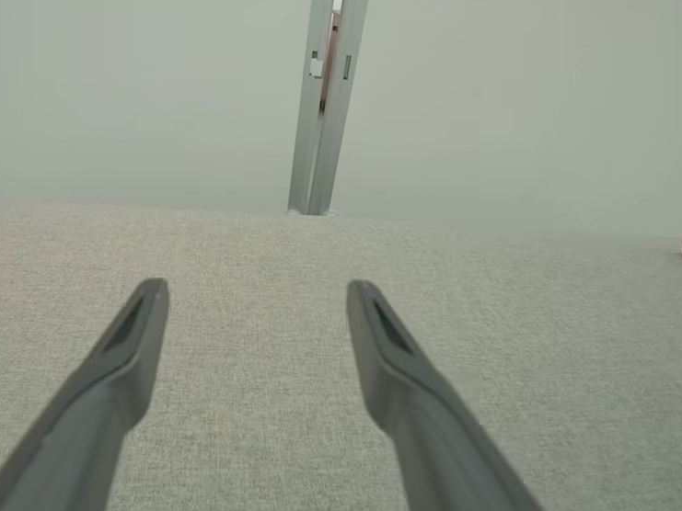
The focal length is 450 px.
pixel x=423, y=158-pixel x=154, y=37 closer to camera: pixel x=154, y=37
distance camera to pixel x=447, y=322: 343 mm
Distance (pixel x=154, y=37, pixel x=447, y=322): 587 mm
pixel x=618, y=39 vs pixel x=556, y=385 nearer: pixel x=556, y=385
